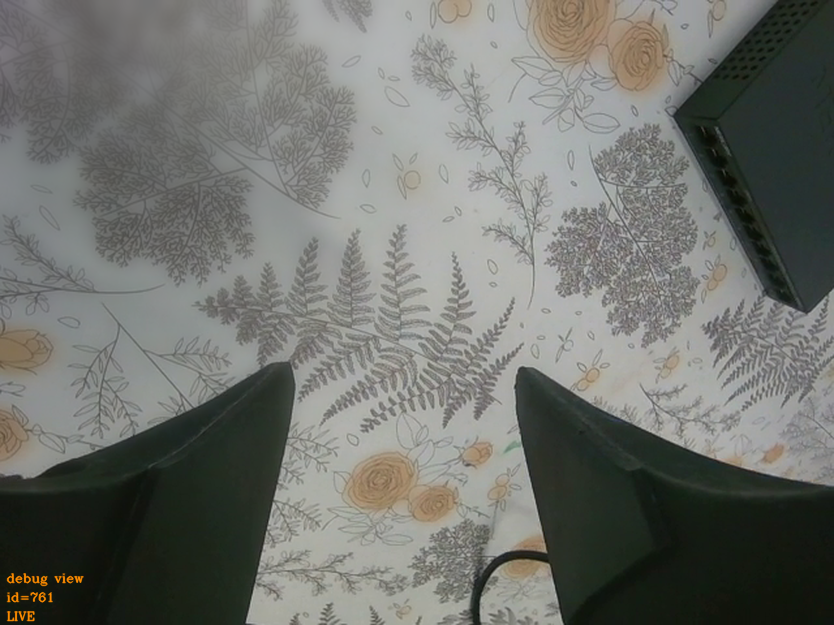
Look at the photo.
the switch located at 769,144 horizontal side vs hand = right
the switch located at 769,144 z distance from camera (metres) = 0.233
